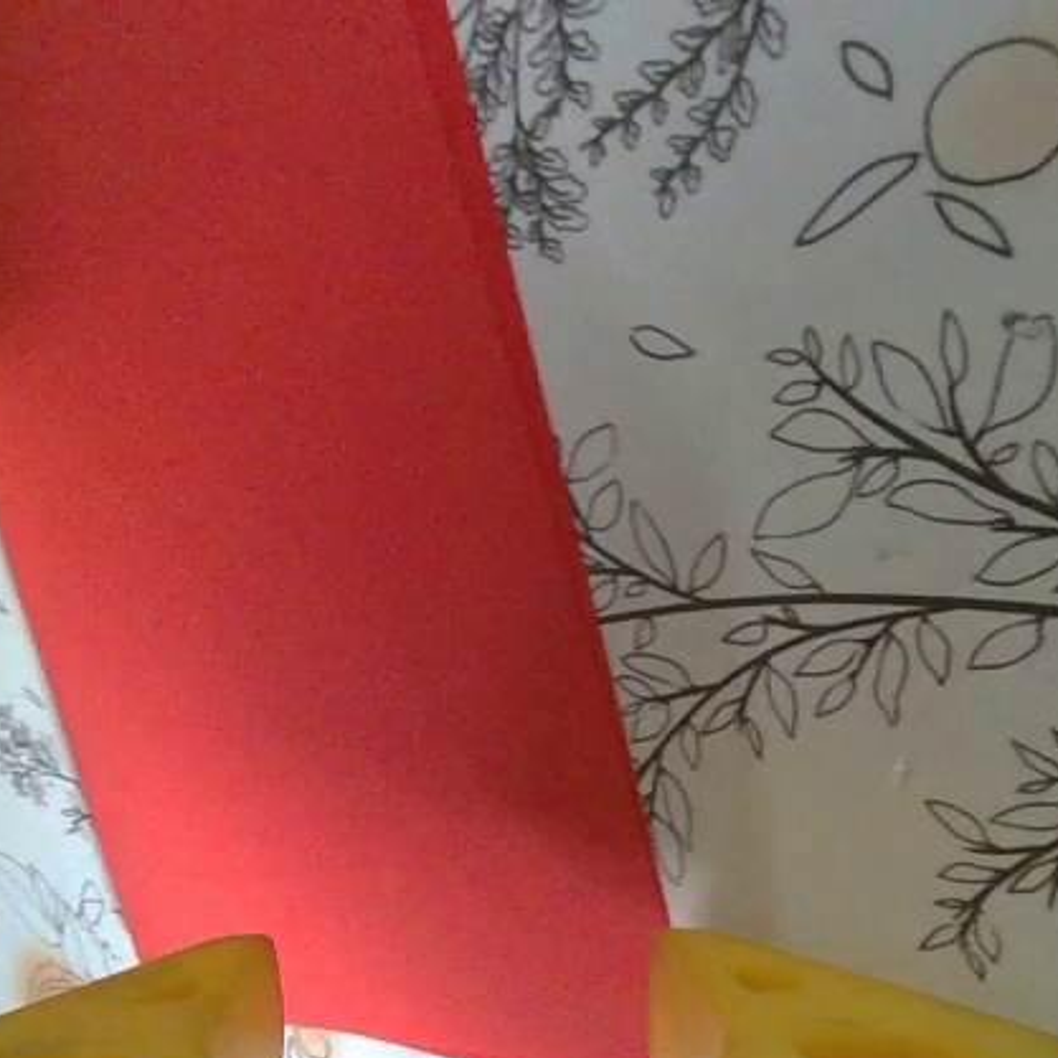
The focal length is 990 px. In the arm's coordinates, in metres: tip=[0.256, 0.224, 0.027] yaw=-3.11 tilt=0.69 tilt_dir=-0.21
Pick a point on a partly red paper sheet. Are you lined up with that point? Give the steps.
Partly red paper sheet: at (206, 242)
Where the gripper would land, going straight down: (558, 908)
Offset right in the image: about -0.045 m
Offset up in the image: about 0.068 m
Image right, in the arm's axes = (cos(yaw), sin(yaw)) = (cos(-3.11), sin(-3.11)) = (-1.000, -0.032)
Image up, in the arm's axes = (-sin(yaw), cos(yaw)) = (0.032, -1.000)
Move = offset right * image right + offset up * image up = -0.045 * (-1.000, -0.032) + 0.068 * (0.032, -1.000) = (0.047, -0.067) m
Target = tip + move = (0.256, 0.224) + (0.047, -0.067) = (0.303, 0.157) m
Length of the move = sqrt(0.047^2 + (-0.067)^2) = 0.082 m
Lined up (within 0.02 m)? 0.082 >= 0.02, so no
